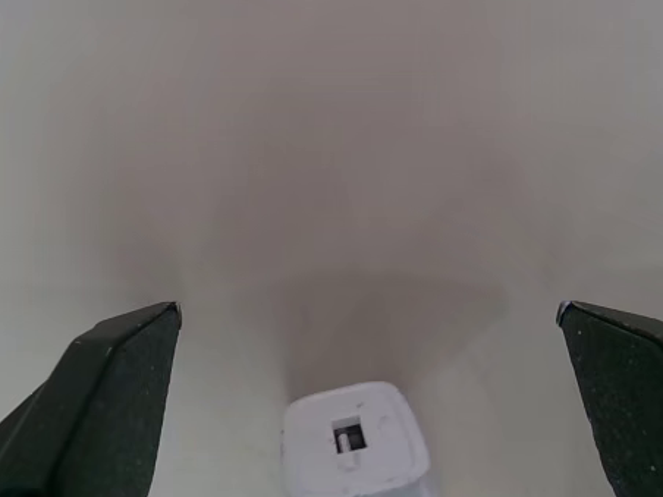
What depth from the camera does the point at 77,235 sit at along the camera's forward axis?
4.20 inches

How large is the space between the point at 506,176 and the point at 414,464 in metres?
0.055

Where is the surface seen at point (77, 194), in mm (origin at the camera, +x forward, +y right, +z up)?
(106, -47, 10)

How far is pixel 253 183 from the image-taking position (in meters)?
0.107

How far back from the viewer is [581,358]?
0.095m

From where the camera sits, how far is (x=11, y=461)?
0.058 metres

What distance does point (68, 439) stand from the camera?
6.0cm

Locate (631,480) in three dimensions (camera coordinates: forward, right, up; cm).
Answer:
(8.0, 4.2, -3.3)

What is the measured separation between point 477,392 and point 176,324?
2.43 inches

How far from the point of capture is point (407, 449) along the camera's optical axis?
3.92 inches

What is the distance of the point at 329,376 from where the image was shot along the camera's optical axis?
0.115 meters

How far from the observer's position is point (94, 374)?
0.067 metres

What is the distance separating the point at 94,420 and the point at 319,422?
0.052 metres

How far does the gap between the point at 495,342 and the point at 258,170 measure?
58 mm

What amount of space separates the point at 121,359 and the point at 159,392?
1.9cm

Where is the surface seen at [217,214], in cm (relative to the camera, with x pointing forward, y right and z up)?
(10.8, -2.1, 0.6)

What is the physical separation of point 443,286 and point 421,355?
0.015 meters

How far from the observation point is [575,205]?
11.2 cm
